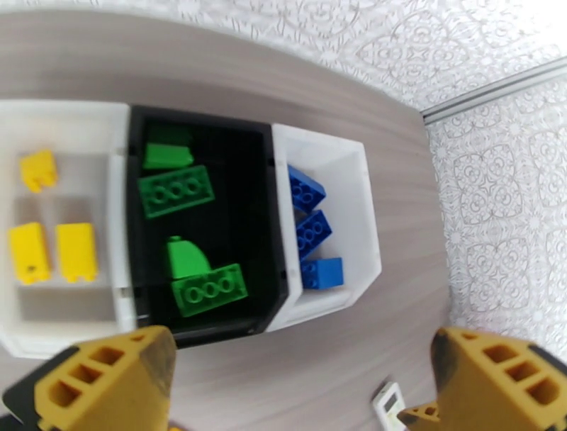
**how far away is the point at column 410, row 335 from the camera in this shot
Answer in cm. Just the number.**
45.0

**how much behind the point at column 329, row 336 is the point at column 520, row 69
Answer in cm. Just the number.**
11.0

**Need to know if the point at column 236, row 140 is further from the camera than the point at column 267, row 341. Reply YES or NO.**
NO

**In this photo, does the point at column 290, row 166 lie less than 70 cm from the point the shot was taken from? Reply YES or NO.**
YES

